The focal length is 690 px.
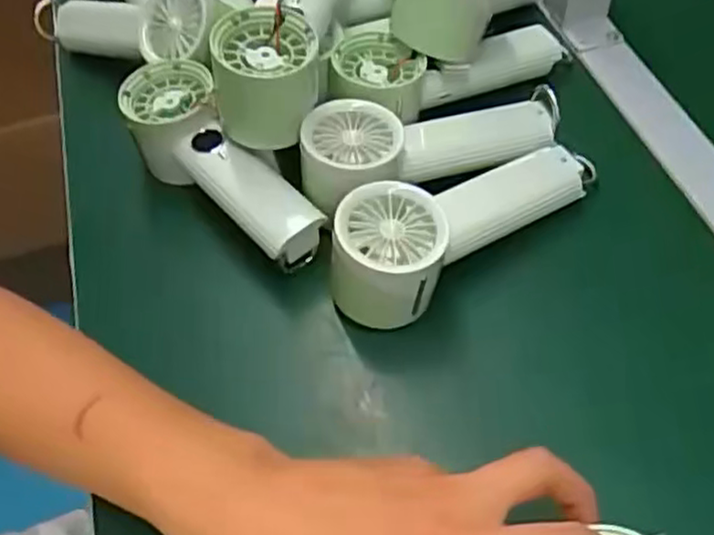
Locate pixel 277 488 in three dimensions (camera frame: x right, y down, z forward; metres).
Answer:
(-0.032, 0.088, 0.275)

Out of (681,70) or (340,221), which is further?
(681,70)

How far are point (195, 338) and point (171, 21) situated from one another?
12.82 inches

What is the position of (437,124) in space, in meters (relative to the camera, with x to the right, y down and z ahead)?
(0.054, -0.095, 0.457)

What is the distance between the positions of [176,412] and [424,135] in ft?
0.792

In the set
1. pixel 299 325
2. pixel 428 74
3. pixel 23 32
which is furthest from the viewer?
pixel 23 32

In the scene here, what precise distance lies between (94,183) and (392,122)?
0.329 metres

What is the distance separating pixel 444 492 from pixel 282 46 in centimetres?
28.4

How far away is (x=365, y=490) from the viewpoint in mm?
275

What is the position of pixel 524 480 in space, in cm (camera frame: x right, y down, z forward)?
(6.9, 8.8, 28.3)

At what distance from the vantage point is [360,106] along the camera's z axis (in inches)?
17.14

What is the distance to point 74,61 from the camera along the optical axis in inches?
22.68

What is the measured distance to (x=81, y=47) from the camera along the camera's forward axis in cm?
56.3

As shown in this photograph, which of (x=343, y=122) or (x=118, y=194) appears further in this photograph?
(x=118, y=194)

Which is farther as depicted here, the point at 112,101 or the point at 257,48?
the point at 112,101

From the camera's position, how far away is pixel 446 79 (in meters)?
0.471

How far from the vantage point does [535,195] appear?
42.4 centimetres

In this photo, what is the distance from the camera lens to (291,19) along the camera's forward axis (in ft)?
1.404

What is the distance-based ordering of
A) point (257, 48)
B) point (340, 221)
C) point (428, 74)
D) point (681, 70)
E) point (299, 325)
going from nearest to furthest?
1. point (340, 221)
2. point (257, 48)
3. point (428, 74)
4. point (299, 325)
5. point (681, 70)

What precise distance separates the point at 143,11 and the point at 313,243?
9.06 inches

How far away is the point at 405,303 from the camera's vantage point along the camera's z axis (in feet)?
1.274

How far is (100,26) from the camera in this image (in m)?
0.543

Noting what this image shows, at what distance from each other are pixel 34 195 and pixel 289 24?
1.053 m
